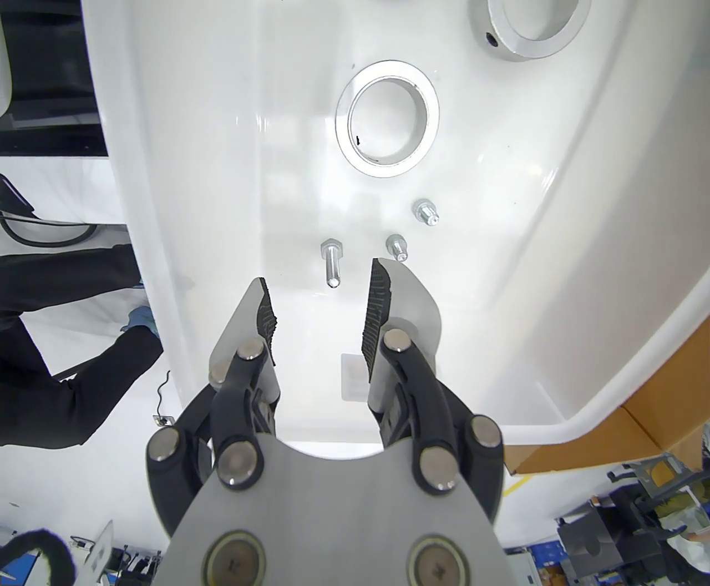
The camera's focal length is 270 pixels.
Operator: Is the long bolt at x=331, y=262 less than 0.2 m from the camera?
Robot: yes
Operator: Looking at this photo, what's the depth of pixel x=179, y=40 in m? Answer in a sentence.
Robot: Pixel x=179, y=40 is at a depth of 0.114 m.
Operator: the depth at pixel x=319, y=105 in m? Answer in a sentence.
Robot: Pixel x=319, y=105 sits 0.130 m from the camera.
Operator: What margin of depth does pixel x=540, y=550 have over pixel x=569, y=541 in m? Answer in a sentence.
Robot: Pixel x=540, y=550 sits deeper in the scene than pixel x=569, y=541, by 0.480 m.
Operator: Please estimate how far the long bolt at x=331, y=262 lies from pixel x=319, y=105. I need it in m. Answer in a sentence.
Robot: From the long bolt at x=331, y=262 to pixel x=319, y=105 it is 0.083 m.
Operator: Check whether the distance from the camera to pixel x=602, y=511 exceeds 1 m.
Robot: yes
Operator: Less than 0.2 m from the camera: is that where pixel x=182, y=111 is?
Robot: yes
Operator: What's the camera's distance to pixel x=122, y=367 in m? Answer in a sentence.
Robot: From where the picture was taken, pixel x=122, y=367 is about 0.806 m away.
